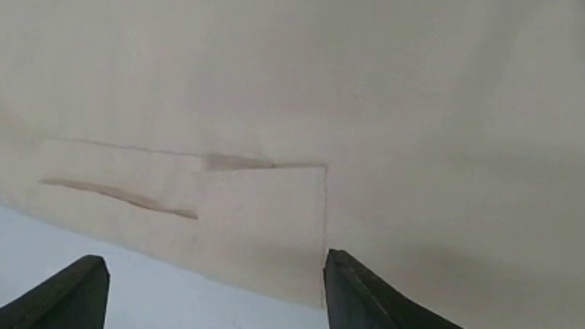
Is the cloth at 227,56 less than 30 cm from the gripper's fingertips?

yep

